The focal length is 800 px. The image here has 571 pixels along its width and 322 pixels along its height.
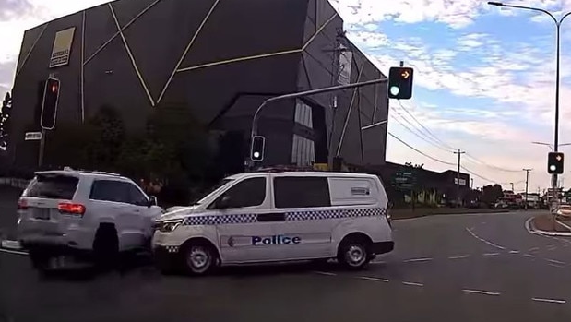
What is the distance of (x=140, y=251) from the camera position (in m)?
15.2

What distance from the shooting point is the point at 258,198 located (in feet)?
48.8

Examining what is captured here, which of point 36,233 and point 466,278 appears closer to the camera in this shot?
point 36,233

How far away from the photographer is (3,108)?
41.9ft

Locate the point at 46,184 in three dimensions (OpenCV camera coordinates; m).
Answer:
(-3.95, 0.40, 13.29)

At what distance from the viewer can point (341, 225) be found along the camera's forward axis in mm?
15665

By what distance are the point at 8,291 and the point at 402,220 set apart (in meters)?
40.7

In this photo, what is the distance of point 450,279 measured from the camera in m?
15.4

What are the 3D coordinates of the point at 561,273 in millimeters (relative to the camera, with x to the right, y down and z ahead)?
(6078, 2480, 17643)

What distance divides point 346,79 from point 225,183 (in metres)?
47.6

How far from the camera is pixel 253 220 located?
47.8 feet

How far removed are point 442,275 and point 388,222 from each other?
1.50m

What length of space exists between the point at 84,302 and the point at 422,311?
463 cm

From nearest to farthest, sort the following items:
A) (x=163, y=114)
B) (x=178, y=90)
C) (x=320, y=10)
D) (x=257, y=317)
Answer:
(x=257, y=317) → (x=163, y=114) → (x=178, y=90) → (x=320, y=10)

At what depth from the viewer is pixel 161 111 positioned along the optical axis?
104 feet

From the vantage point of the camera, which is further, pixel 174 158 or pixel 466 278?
pixel 174 158

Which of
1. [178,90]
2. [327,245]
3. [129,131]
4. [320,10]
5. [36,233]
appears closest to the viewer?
[36,233]

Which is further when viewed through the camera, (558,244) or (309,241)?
(558,244)

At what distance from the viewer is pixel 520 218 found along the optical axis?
6729cm

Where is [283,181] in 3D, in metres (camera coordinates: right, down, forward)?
(-0.04, 0.39, 15.24)

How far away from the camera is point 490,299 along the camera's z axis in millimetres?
12655

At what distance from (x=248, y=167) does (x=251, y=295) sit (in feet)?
50.2

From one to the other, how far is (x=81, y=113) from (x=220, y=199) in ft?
48.0
